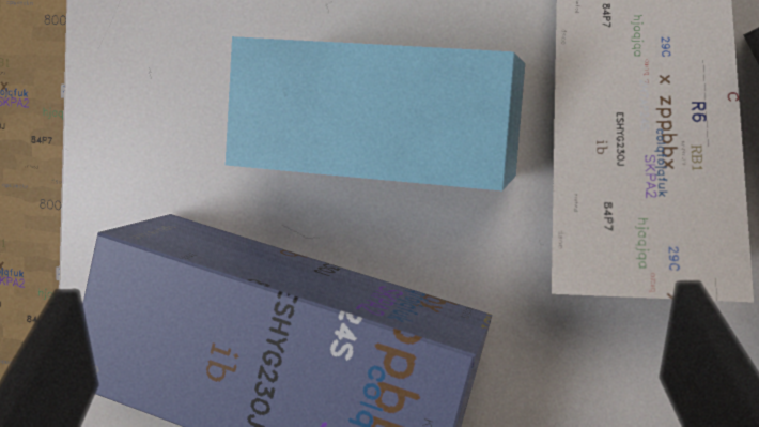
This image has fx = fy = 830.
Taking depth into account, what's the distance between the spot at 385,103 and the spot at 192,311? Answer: 8.3 cm
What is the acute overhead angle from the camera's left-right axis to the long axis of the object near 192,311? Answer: 15 degrees
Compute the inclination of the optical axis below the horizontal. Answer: 75 degrees
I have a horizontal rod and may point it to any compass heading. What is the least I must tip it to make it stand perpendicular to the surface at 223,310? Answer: 90 degrees
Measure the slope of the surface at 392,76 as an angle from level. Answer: 0 degrees
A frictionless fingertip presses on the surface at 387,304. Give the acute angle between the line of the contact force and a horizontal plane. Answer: 0 degrees
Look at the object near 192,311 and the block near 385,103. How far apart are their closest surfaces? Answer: 3.1 cm
